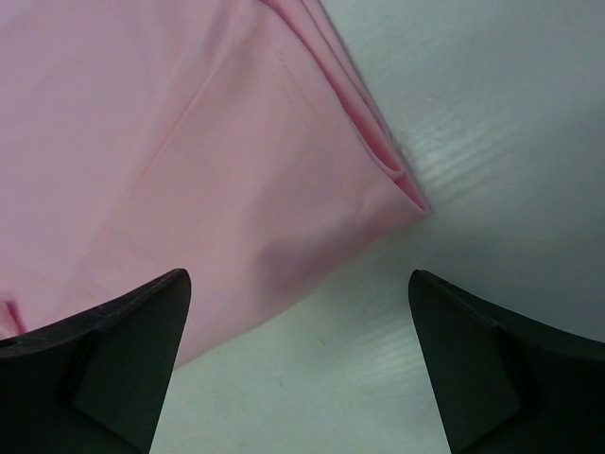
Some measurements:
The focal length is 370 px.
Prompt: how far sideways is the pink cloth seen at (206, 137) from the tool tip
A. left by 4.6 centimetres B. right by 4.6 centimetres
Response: A. left by 4.6 centimetres

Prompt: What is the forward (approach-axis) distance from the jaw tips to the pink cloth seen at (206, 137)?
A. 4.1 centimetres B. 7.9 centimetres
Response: B. 7.9 centimetres

